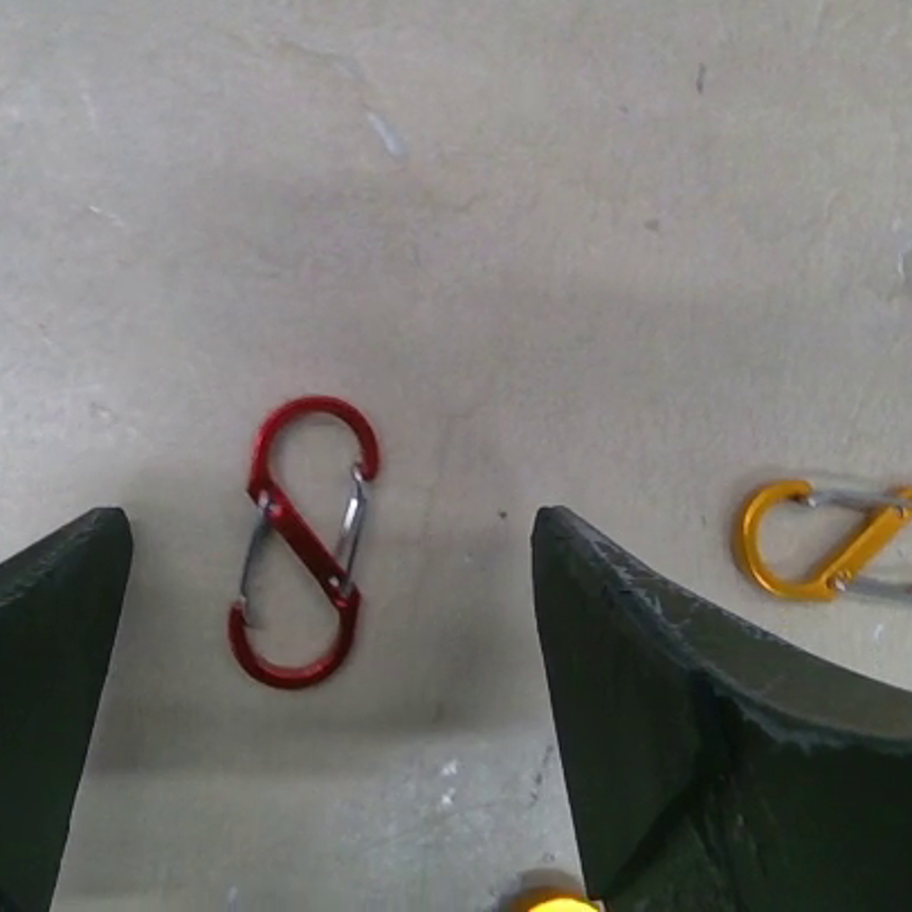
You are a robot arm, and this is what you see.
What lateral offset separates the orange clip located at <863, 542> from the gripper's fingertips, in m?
0.099 m to the right
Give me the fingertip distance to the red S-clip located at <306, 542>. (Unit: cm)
0.9 cm
